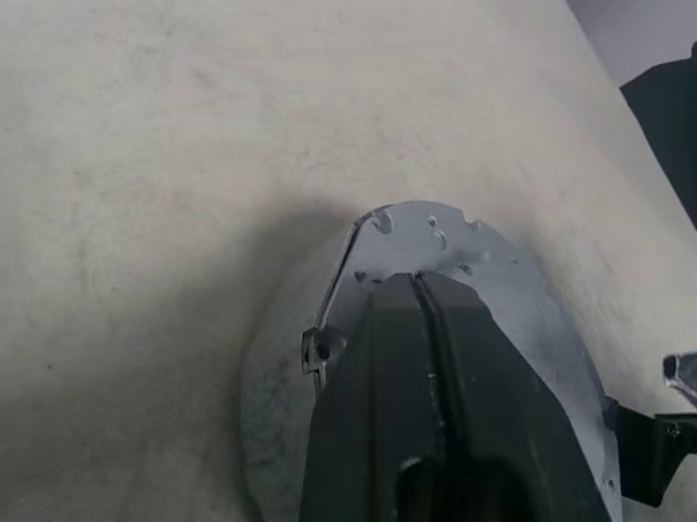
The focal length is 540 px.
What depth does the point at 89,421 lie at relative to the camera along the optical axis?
0.087 metres

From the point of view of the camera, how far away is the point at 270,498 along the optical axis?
0.096 metres

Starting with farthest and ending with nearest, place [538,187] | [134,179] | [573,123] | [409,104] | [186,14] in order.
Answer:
1. [573,123]
2. [538,187]
3. [409,104]
4. [186,14]
5. [134,179]

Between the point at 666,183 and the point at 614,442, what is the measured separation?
47.2 centimetres

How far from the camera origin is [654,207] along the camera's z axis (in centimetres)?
40.8

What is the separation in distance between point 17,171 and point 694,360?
0.426ft

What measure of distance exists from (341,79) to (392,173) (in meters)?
0.037

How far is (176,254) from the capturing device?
0.362ft

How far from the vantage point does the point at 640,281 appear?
29.8cm

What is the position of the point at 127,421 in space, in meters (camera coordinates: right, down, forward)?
(-0.037, 0.027, 0.091)

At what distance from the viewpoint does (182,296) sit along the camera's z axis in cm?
10.7

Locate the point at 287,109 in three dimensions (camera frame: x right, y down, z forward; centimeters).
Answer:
(-1.8, -4.4, 15.4)

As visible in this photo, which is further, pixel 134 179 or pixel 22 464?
pixel 134 179

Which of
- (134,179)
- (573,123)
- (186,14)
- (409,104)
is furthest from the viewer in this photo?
(573,123)

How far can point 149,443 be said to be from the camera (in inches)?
3.61

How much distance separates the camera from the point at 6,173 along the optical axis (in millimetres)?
95

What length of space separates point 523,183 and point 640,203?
0.592 ft

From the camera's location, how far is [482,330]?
0.073m

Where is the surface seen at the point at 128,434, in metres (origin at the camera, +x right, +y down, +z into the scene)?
(-0.036, 0.029, 0.090)

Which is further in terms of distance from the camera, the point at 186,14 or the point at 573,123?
the point at 573,123

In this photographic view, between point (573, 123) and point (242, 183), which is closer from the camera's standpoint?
point (242, 183)

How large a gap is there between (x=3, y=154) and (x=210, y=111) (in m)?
0.050

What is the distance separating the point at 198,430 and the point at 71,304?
3.1cm
